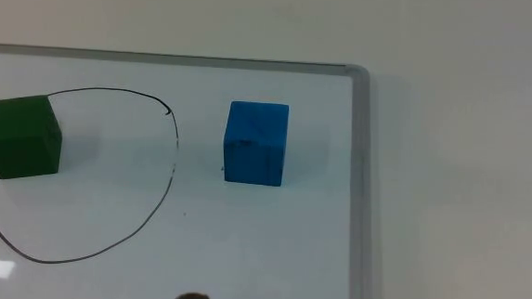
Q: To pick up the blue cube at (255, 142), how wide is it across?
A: 0.049 m
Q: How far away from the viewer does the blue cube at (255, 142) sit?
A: 0.442 m
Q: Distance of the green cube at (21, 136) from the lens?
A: 0.457 m
